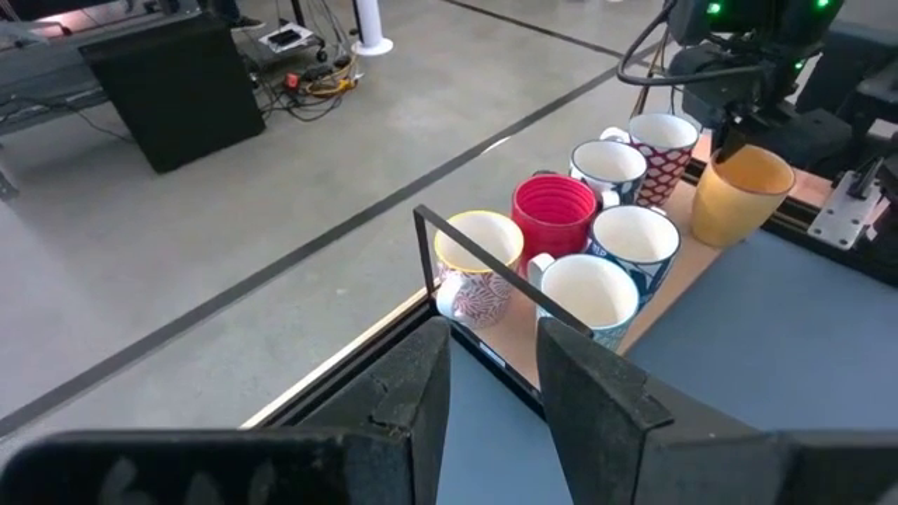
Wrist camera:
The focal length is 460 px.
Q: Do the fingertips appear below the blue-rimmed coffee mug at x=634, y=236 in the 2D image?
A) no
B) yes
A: B
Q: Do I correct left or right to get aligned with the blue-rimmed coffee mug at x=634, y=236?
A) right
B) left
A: A
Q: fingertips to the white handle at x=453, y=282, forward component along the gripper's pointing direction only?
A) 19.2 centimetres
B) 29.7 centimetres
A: B
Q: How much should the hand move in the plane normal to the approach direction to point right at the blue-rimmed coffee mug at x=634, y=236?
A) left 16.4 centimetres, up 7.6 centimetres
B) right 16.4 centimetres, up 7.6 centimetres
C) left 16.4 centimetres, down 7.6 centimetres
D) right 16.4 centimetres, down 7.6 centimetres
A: D
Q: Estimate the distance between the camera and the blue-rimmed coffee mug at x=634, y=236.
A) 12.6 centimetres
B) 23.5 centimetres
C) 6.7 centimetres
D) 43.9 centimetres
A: D
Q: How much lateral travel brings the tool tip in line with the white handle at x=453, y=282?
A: Left 1.0 centimetres.
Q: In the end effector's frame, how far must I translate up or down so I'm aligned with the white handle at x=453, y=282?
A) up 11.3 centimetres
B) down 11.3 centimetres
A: B
